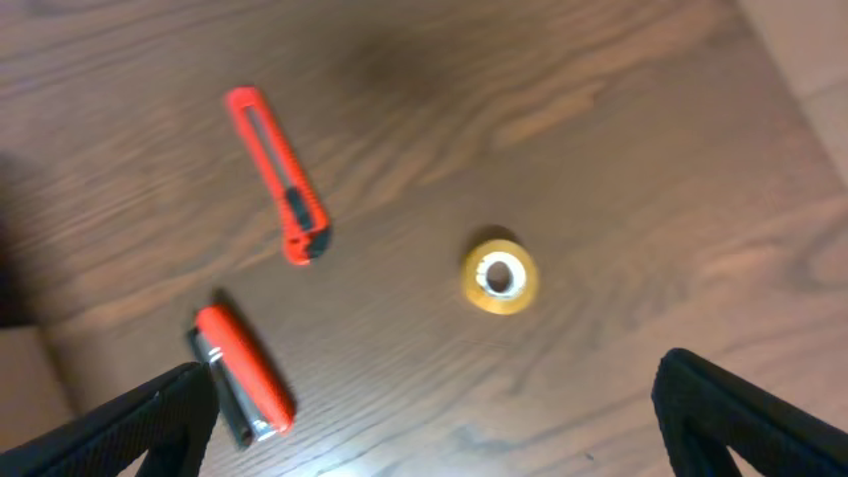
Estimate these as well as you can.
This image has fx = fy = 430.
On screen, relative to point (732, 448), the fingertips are higher.
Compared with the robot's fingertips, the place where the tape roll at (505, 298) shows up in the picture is higher.
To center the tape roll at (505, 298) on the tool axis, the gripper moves 0.063 m right and 0.105 m down.
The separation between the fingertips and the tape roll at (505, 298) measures 0.237 m.
